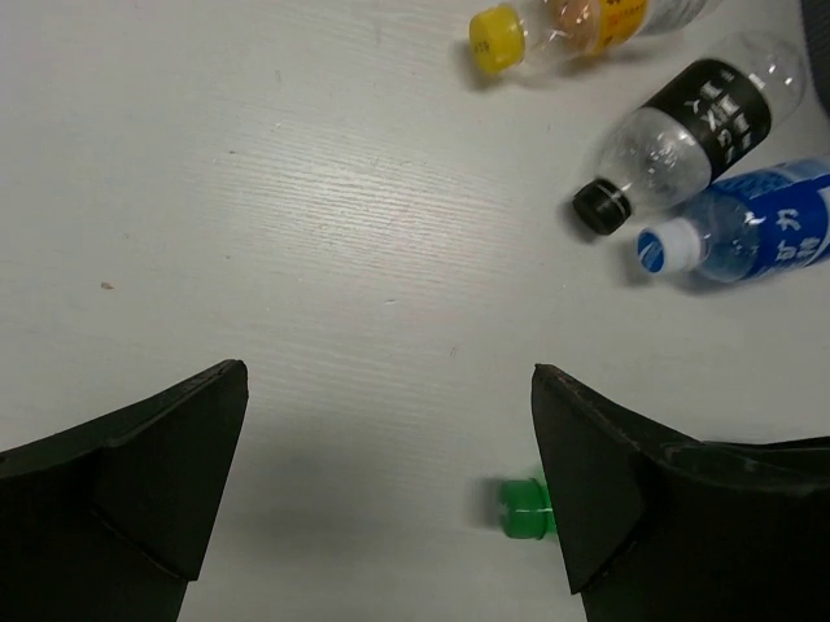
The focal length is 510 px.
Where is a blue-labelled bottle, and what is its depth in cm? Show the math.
Position in the image: (759, 223)
Edges: (727, 179), (750, 278)
Span in pixels = sqrt((750 - 727)**2 + (278 - 179)**2) = 102 px
Actual span ~ 5.9 cm
Depth = focal length * actual span / span in pixels = 510 * 5.9 / 102 = 29.5 cm
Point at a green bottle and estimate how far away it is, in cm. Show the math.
Position in the image: (525, 512)
Edges: (524, 480), (529, 538)
Span in pixels = sqrt((529 - 524)**2 + (538 - 480)**2) = 58 px
Actual span ~ 3.0 cm
Depth = focal length * actual span / span in pixels = 510 * 3.0 / 58 = 26.4 cm
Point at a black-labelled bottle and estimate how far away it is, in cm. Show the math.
Position in the image: (724, 104)
Edges: (657, 94), (721, 174)
Span in pixels = sqrt((721 - 657)**2 + (174 - 94)**2) = 102 px
Actual span ~ 5.7 cm
Depth = focal length * actual span / span in pixels = 510 * 5.7 / 102 = 28.5 cm
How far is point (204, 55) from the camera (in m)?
0.28
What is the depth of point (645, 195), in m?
0.29
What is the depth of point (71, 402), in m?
0.28
